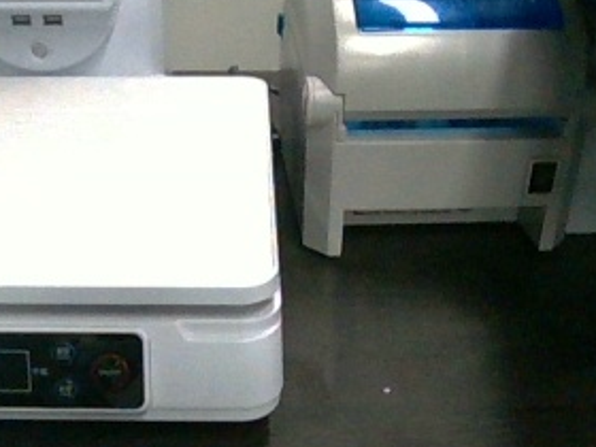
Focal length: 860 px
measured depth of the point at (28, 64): 0.663 m
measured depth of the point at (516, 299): 0.533 m
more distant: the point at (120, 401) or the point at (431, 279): The point at (431, 279)
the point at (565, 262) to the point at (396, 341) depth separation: 0.084 m
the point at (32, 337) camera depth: 0.365 m
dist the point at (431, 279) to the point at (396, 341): 0.073 m
